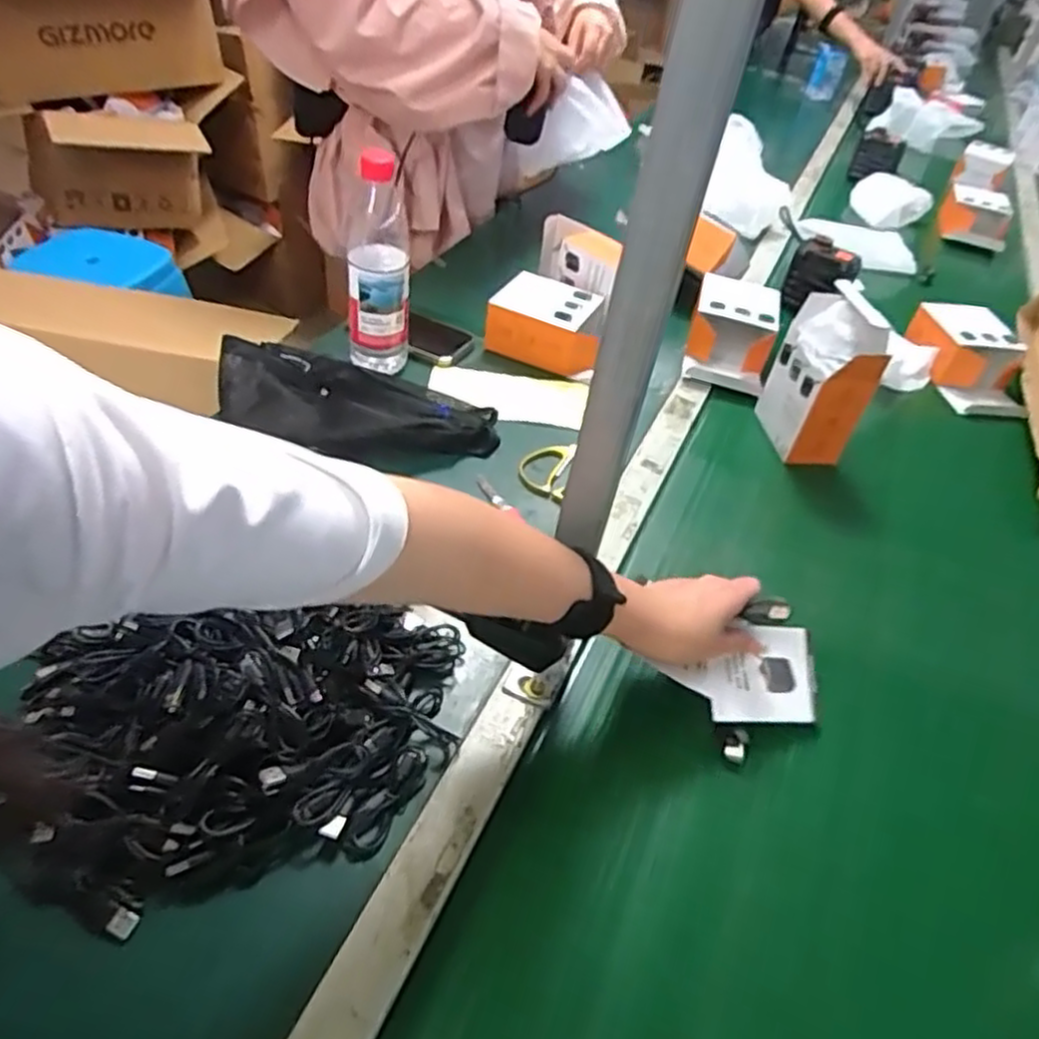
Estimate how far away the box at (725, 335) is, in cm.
92.2
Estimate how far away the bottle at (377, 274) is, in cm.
75.9
